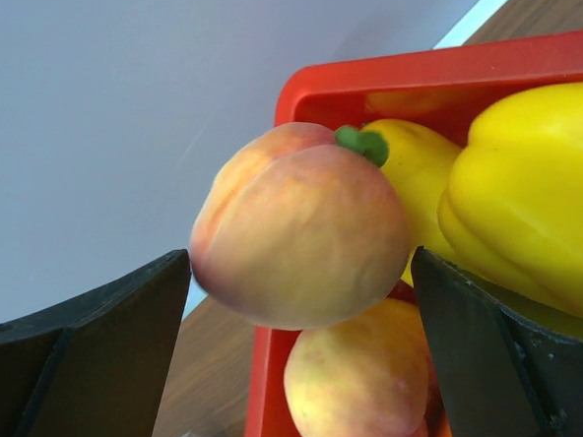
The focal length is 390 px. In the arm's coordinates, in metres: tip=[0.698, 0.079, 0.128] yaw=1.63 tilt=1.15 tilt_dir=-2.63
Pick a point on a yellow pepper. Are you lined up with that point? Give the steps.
Yellow pepper: pixel (524, 213)
Spot straight below the gripper: (299, 258)
Error right in the image: about 0.077 m
Error up in the image: about 0.013 m
Image right, in the arm's axes = (cos(yaw), sin(yaw)) = (cos(1.63), sin(1.63)) = (-0.059, 0.998)
Image up, in the arm's axes = (-sin(yaw), cos(yaw)) = (-0.998, -0.059)
Move = error right * image right + error up * image up = 0.077 * (-0.059, 0.998) + 0.013 * (-0.998, -0.059) = (-0.018, 0.076) m
Goal = tip + move = (0.698, 0.079) + (-0.018, 0.076) = (0.680, 0.155) m
Length of the move = sqrt((-0.018)^2 + 0.076^2) = 0.078 m
Lined up (within 0.02 m)? 0.078 >= 0.02, so no
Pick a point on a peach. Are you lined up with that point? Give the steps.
Peach: pixel (300, 240)
Spot straight below the gripper: (299, 258)
Error right in the image: about 0.025 m
Error up in the image: about 0.007 m
Image right, in the arm's axes = (cos(yaw), sin(yaw)) = (cos(1.63), sin(1.63)) = (-0.059, 0.998)
Image up, in the arm's axes = (-sin(yaw), cos(yaw)) = (-0.998, -0.059)
Move = error right * image right + error up * image up = 0.025 * (-0.059, 0.998) + 0.007 * (-0.998, -0.059) = (-0.008, 0.025) m
Goal = tip + move = (0.698, 0.079) + (-0.008, 0.025) = (0.690, 0.104) m
Length of the move = sqrt((-0.008)^2 + 0.025^2) = 0.026 m
Lined up (within 0.02 m)? 0.026 >= 0.02, so no
